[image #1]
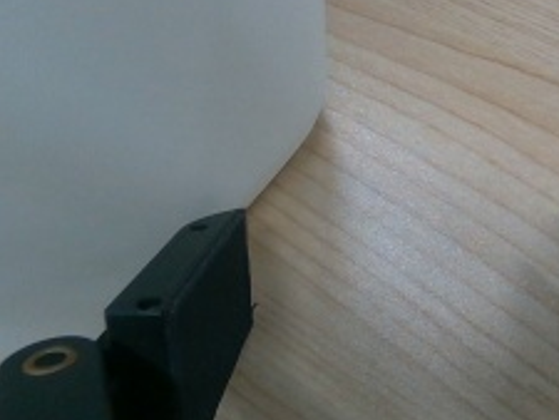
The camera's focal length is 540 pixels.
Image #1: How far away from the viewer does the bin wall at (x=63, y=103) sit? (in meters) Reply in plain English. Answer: 0.065 m or so.
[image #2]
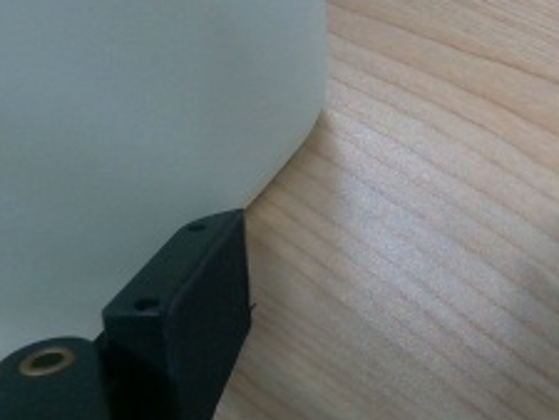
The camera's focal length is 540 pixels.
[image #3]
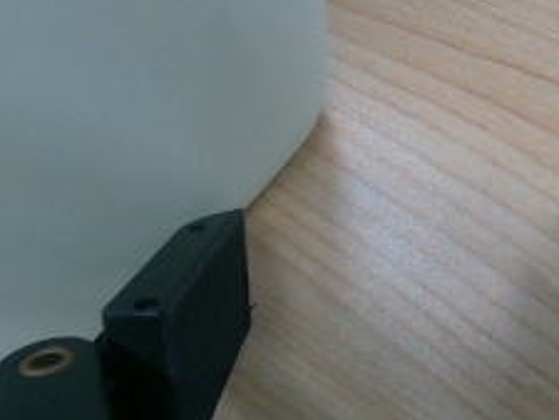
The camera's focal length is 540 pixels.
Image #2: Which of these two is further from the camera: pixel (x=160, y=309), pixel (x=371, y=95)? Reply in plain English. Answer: Pixel (x=371, y=95) sits farther back.
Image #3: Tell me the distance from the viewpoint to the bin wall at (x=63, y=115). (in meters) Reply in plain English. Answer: 0.076 m, roughly.
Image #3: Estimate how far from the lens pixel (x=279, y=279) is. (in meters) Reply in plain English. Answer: It's 0.113 m away.
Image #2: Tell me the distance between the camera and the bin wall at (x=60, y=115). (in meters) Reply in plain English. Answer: The bin wall at (x=60, y=115) sits about 0.075 m away.
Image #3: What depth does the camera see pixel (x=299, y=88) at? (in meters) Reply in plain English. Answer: It's about 0.118 m away.
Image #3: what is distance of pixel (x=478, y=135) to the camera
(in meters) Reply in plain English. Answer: 0.124 m.
